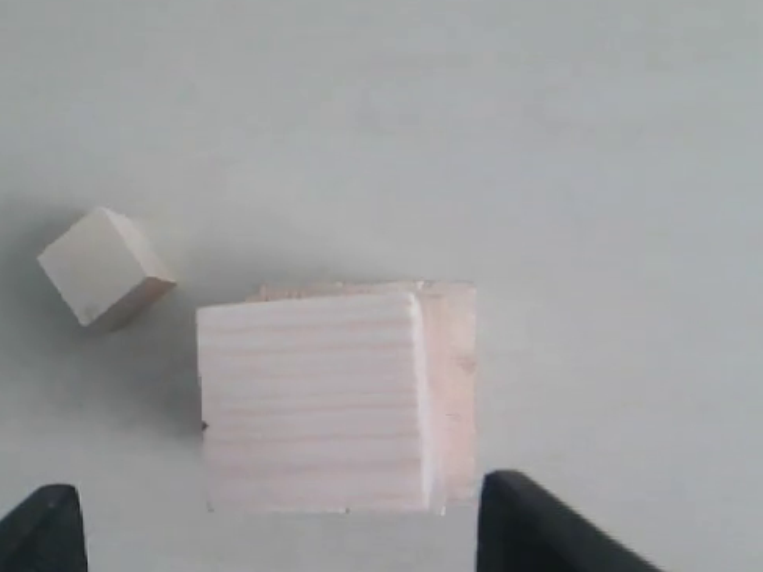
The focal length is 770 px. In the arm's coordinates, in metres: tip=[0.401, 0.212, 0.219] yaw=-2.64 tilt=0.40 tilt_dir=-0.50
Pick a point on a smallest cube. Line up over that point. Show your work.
Smallest cube: at (107, 266)
Where the gripper would land: (328, 463)
Offset right in the picture ~ -0.121 m
Offset up in the picture ~ 0.054 m
Picture right, in the arm's axes = (cos(yaw), sin(yaw)) = (cos(-2.64), sin(-2.64)) = (-0.877, -0.481)
Picture up, in the arm's axes = (-sin(yaw), cos(yaw)) = (0.481, -0.877)
Move = offset right * picture right + offset up * picture up = -0.121 * (-0.877, -0.481) + 0.054 * (0.481, -0.877) = (0.132, 0.011) m
Target = tip + move = (0.401, 0.212) + (0.132, 0.011) = (0.533, 0.223) m
Length of the move = sqrt(0.132**2 + 0.011**2) = 0.132 m
Lined up already (within 0.02 m)? 0.132 >= 0.02, so no
